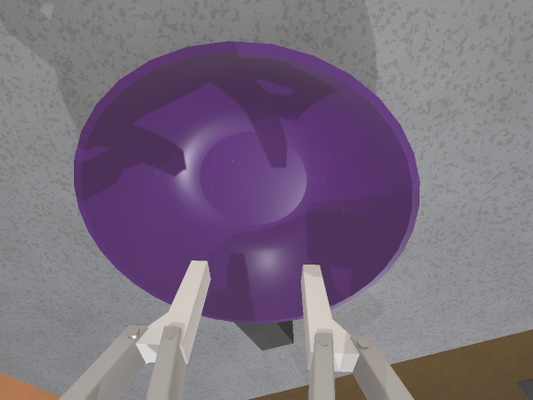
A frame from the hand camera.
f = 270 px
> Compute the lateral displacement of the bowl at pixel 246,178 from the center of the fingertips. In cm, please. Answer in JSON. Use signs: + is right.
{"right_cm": -0.9}
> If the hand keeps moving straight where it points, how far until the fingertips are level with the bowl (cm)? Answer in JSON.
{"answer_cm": 5.0}
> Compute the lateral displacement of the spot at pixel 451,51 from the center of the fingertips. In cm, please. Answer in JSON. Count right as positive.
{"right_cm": 9.3}
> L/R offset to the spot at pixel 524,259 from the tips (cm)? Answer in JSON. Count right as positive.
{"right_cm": 20.2}
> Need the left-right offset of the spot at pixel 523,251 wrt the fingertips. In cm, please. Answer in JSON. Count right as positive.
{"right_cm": 19.7}
